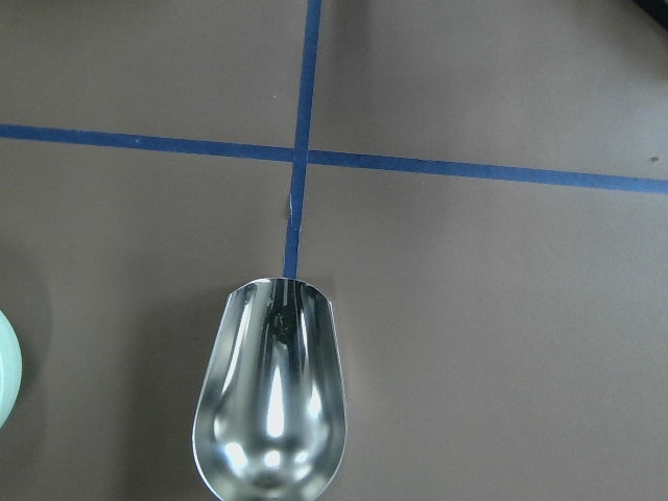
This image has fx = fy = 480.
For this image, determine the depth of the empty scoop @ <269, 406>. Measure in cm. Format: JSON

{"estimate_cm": 32.1}

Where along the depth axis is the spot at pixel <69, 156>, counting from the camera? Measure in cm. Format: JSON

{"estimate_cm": 35.0}

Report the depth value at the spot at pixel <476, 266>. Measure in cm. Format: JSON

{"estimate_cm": 35.2}

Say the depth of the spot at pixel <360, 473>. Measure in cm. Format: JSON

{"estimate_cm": 34.8}

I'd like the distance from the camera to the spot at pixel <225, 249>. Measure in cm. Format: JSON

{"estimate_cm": 35.0}

